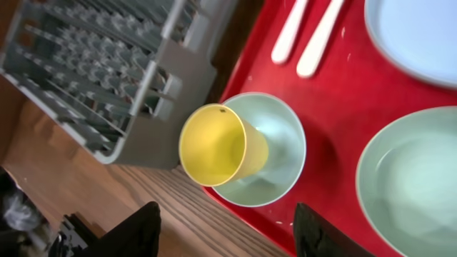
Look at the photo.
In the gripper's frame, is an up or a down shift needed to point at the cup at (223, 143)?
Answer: Go down.
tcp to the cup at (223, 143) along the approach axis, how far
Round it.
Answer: The cup at (223, 143) is 17 cm ahead.
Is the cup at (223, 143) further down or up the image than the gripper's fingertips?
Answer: The cup at (223, 143) is further up in the image.
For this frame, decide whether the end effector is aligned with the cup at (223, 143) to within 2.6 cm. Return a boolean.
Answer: False
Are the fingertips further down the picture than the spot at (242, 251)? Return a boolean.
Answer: False.
